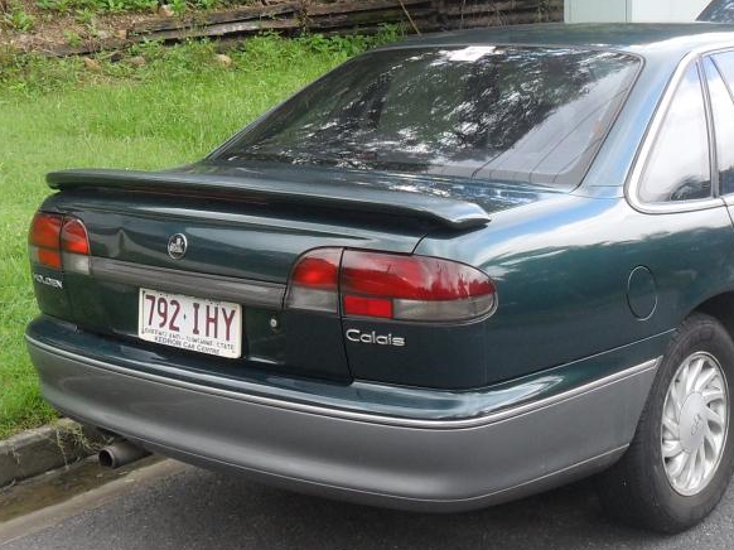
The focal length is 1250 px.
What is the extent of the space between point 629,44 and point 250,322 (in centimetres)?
166

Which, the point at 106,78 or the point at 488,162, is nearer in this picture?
the point at 488,162

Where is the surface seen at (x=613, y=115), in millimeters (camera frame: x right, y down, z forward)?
(748, -484, 3744)

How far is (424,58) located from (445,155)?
2.29ft

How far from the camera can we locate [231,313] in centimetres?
338

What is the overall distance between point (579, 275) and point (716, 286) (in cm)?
66

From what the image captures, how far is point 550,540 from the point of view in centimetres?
379

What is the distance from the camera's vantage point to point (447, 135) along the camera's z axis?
3.91 meters

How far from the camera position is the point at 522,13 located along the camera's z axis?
563 inches

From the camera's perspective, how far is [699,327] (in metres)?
3.67

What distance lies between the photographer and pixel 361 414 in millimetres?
3114

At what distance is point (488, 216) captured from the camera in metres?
3.17

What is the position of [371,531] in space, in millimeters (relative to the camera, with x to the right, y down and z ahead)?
(17, 791, 3894)

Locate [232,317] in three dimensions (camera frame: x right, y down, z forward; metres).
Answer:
(-0.35, 0.11, 3.38)

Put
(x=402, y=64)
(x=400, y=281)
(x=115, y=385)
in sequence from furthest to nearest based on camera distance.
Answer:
(x=402, y=64) > (x=115, y=385) > (x=400, y=281)

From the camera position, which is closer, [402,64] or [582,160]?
[582,160]

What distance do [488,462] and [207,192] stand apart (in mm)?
1092

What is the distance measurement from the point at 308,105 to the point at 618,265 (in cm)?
152

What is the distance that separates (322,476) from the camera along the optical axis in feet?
10.5

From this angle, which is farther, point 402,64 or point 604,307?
point 402,64

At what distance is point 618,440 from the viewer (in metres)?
3.43

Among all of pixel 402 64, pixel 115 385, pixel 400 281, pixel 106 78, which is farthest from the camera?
pixel 106 78

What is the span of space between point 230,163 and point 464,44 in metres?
0.94
